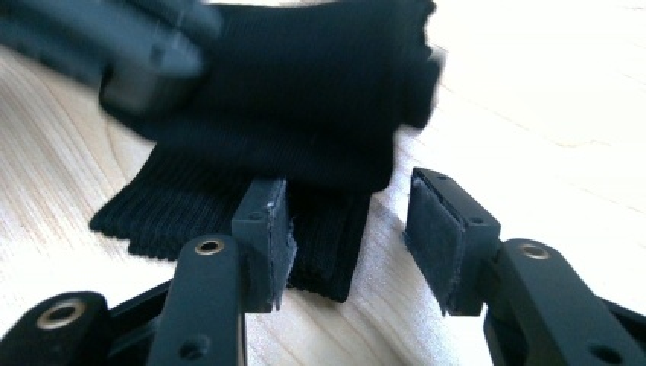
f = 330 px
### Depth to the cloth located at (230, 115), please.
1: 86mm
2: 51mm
1

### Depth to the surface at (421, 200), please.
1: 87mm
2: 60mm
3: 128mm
1

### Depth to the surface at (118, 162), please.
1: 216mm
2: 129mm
2

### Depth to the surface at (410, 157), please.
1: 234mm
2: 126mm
2

